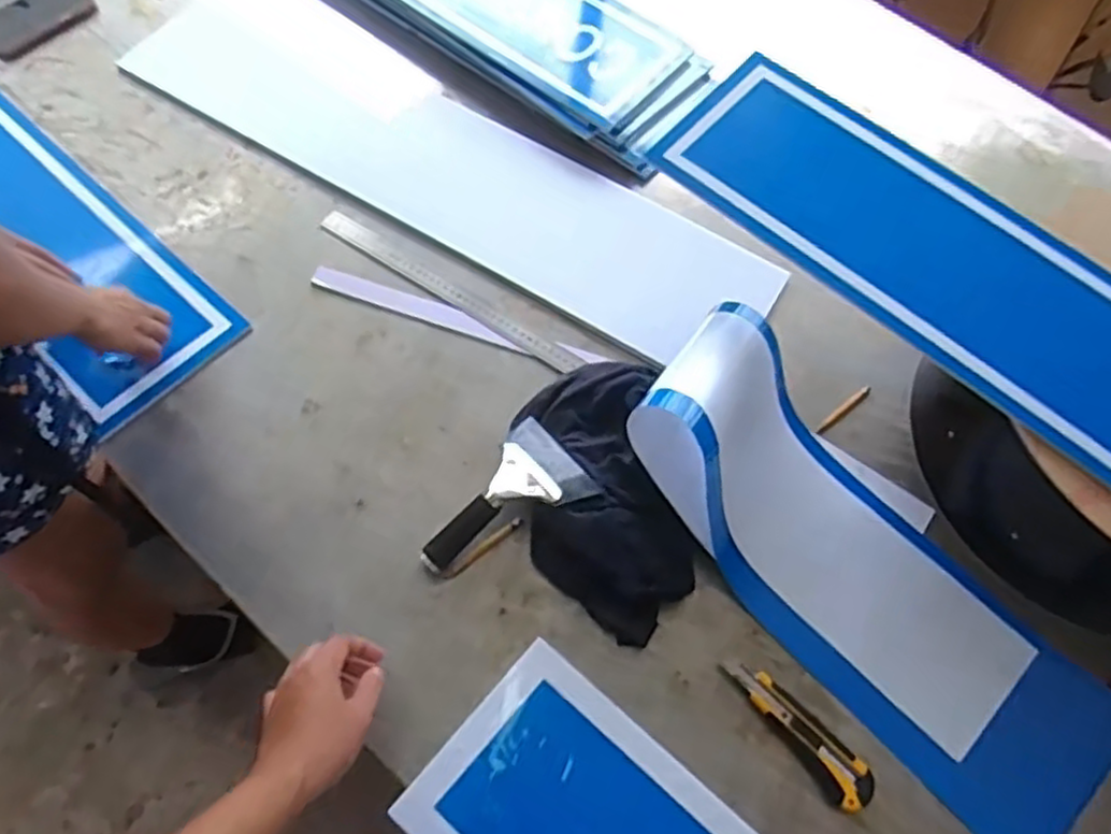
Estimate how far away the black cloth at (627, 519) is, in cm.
79.6
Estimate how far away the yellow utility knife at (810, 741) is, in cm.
72.4
